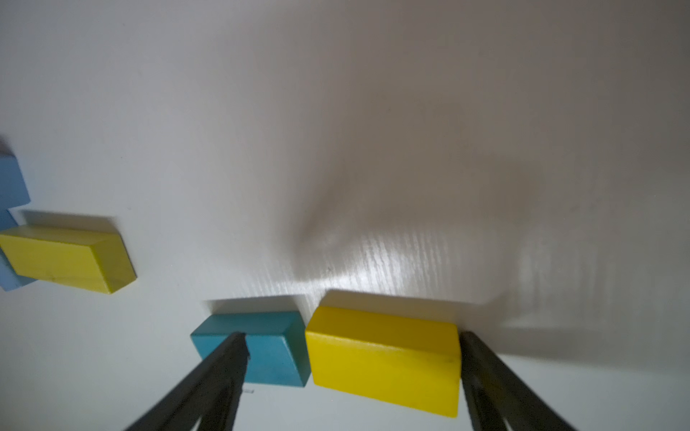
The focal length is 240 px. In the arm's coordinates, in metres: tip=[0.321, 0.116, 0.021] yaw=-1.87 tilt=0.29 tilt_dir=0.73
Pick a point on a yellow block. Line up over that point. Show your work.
Yellow block: at (386, 358)
Where the gripper would land: (348, 351)
Offset right in the picture ≈ 0.015 m
Offset up in the picture ≈ 0.002 m
Picture right, in the arm's axes = (cos(yaw), sin(yaw)) = (cos(-1.87), sin(-1.87)) = (-0.295, -0.956)
Picture up, in the arm's axes = (-sin(yaw), cos(yaw)) = (0.956, -0.295)
Move = offset right × picture right + offset up × picture up = 0.015 × (-0.295, -0.956) + 0.002 × (0.956, -0.295) = (-0.003, -0.015) m
New position = tip + move = (0.321, 0.116) + (-0.003, -0.015) = (0.318, 0.101) m
Length of the move = √((-0.003)² + (-0.015)²) = 0.015 m
Lined up already (within 0.02 m)? 0.015 < 0.02, so yes
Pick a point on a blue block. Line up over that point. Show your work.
Blue block: at (276, 343)
Where the gripper would land: (348, 351)
Offset right in the picture ≈ -0.032 m
Offset up in the picture ≈ -0.007 m (measured parallel to the ground, though from here the point appears above the landing spot)
Picture right, in the arm's axes = (cos(yaw), sin(yaw)) = (cos(-1.87), sin(-1.87)) = (-0.295, -0.956)
Picture up, in the arm's axes = (-sin(yaw), cos(yaw)) = (0.956, -0.295)
Move = offset right × picture right + offset up × picture up = -0.032 × (-0.295, -0.956) + (-0.007) × (0.956, -0.295) = (0.003, 0.033) m
New position = tip + move = (0.321, 0.116) + (0.003, 0.033) = (0.324, 0.149) m
Length of the move = √(0.003² + 0.033²) = 0.033 m
Lined up already (within 0.02 m)? 0.033 ≥ 0.02, so no
